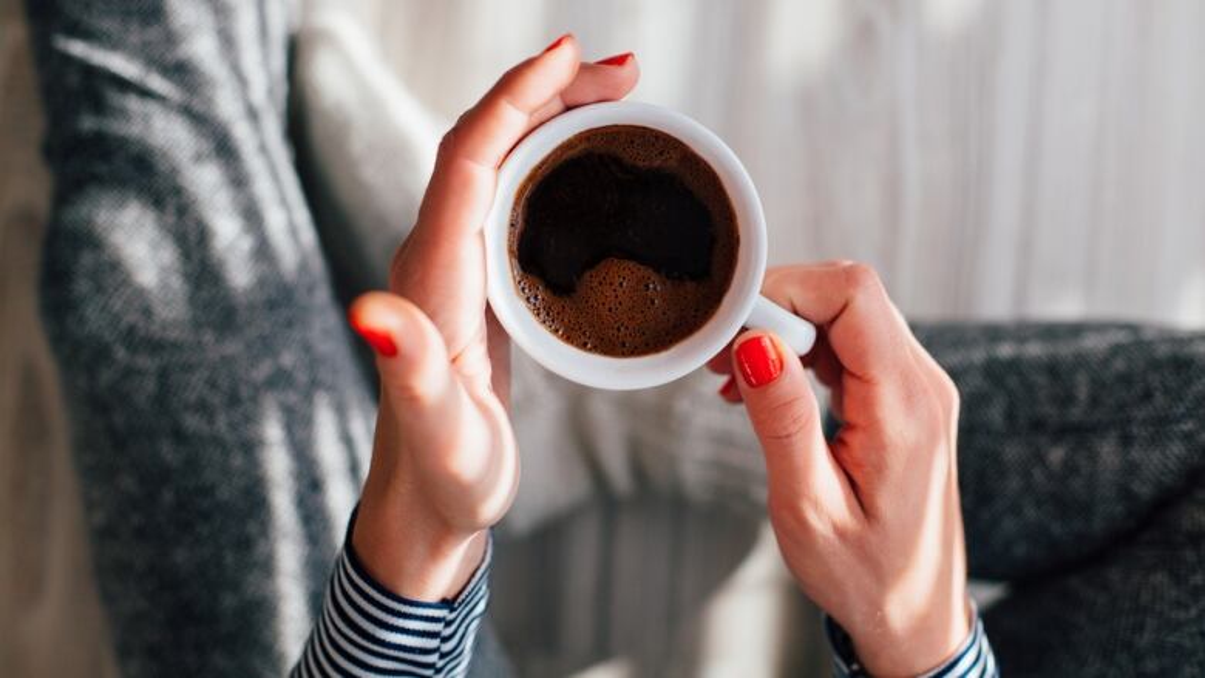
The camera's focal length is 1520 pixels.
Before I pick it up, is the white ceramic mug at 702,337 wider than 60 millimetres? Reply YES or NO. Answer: YES.
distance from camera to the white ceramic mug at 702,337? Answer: Around 452 millimetres.
